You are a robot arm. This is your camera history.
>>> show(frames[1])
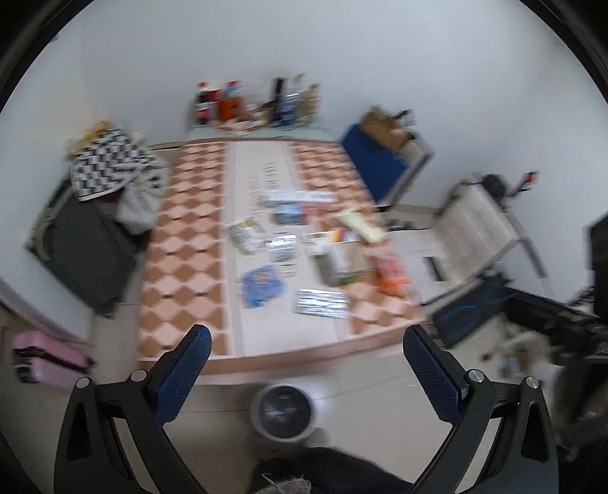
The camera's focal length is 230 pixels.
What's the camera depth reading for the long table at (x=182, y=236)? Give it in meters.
0.57 metres

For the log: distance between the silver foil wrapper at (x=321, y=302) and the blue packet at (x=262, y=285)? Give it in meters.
0.14 metres

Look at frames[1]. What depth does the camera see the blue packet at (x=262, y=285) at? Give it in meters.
0.53 metres

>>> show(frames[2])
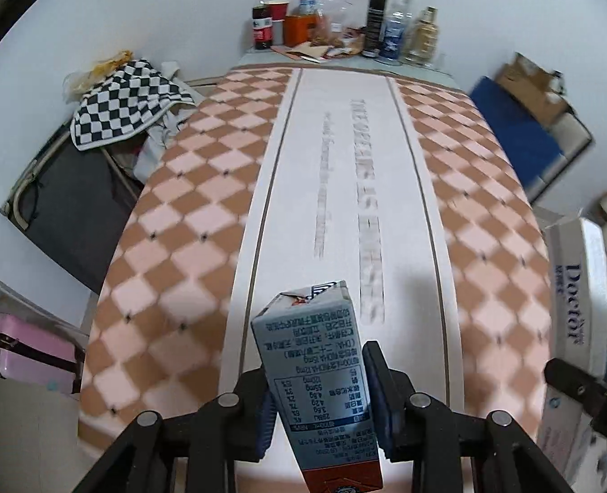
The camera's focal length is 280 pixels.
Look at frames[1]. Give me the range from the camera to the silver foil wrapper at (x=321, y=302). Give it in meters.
0.53 metres

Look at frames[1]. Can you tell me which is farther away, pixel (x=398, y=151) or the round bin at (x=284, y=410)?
pixel (x=398, y=151)

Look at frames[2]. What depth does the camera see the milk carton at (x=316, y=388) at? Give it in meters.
0.08 metres

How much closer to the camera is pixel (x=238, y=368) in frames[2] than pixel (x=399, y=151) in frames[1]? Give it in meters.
0.83 metres

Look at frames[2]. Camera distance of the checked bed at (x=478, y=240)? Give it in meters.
0.33 metres

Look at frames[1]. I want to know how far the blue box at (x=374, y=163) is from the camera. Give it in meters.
1.17 metres

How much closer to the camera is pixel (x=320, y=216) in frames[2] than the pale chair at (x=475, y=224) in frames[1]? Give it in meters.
0.61 metres

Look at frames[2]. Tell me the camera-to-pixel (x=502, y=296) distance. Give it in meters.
0.29 metres

